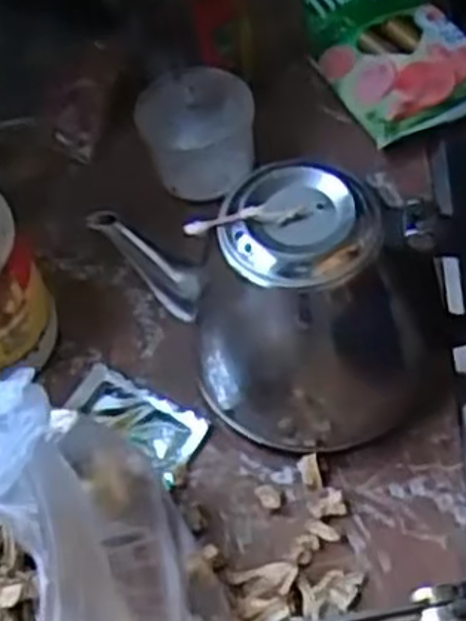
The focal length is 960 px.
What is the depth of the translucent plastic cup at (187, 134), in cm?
67.7
